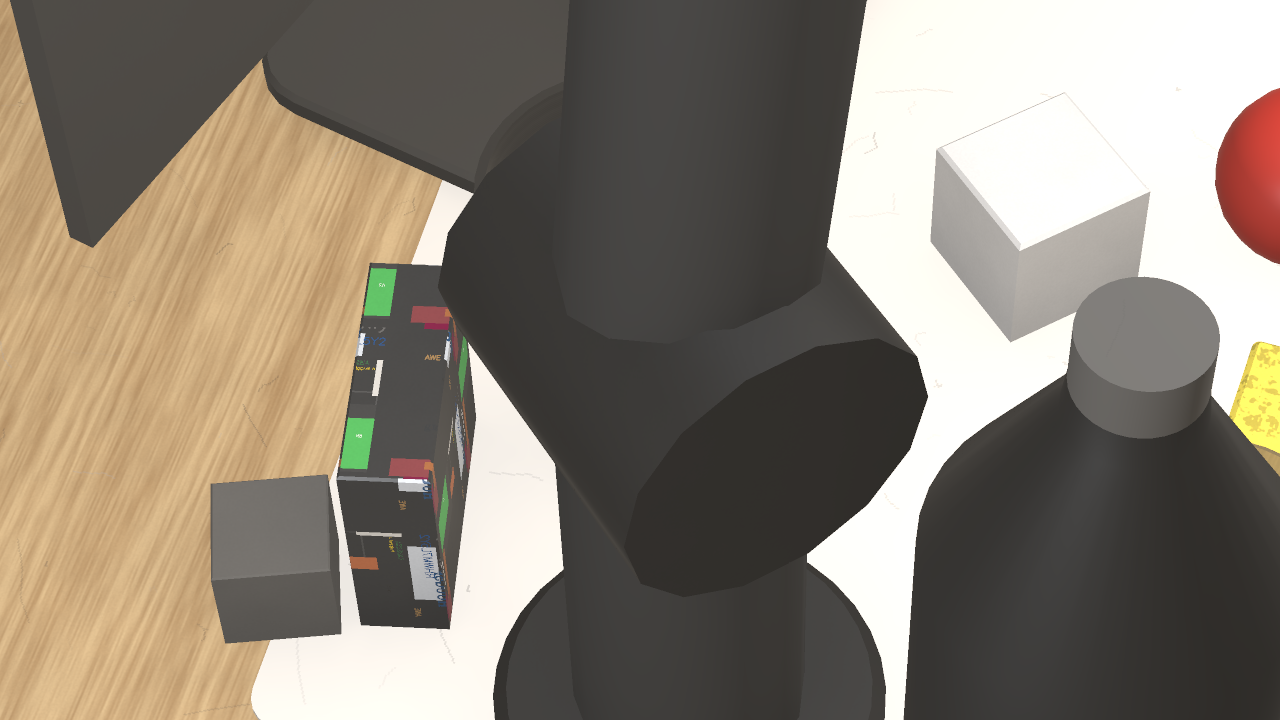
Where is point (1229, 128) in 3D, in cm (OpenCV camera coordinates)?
(19.1, -7.5, 107.8)

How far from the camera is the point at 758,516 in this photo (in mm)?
815

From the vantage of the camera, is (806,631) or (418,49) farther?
(418,49)

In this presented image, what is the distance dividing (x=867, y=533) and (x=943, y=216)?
0.379 ft

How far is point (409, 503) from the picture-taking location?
95.9cm

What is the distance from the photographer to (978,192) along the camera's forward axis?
3.440 feet

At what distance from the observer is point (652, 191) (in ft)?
2.447

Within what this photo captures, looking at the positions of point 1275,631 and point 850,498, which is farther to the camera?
point 850,498

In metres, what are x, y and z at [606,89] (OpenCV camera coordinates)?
(-0.007, -0.060, 0.734)

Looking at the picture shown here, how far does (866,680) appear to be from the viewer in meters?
0.956

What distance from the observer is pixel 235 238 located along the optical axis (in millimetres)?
1111

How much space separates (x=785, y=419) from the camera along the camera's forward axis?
0.790 m

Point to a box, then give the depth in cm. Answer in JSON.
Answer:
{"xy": [406, 450], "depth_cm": 95.7}

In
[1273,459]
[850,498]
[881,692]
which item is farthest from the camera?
[881,692]

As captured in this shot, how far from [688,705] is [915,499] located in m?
0.159

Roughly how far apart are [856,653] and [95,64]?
275 mm

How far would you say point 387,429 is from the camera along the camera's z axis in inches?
37.87

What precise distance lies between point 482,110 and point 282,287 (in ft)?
0.307
